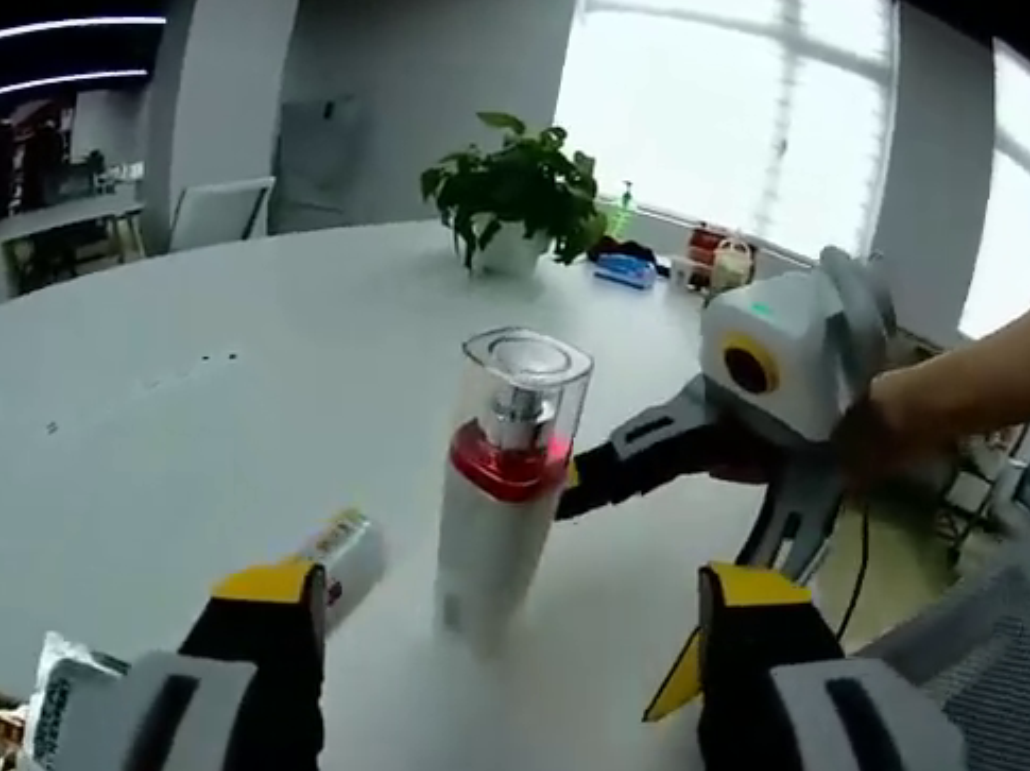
With a dark bar growing down from the image's top, would the potted plant stay uncovered longer than the small bottle at x=527, y=381? Answer: no
In pixel coordinates where y counts downward from the top row, which of the potted plant or the small bottle at x=527, y=381 has the larger y value? Answer: the small bottle
